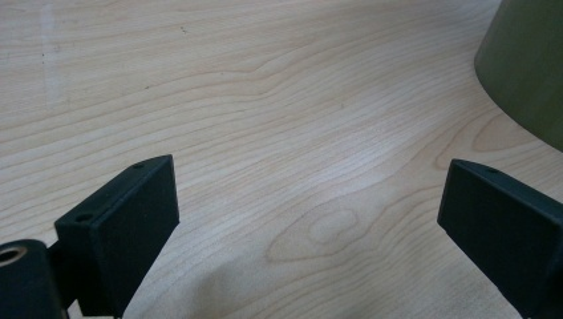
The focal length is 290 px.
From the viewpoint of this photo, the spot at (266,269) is 11.3 cm away.
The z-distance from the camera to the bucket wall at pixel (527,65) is 15.8 cm.
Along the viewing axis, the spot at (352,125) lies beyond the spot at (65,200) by 3.4 cm.
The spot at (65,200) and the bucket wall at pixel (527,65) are 24.7 cm apart.
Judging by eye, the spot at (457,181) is 8.7 cm from the camera.
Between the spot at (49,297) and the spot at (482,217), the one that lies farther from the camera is the spot at (482,217).
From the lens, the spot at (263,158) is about 14.8 cm away.
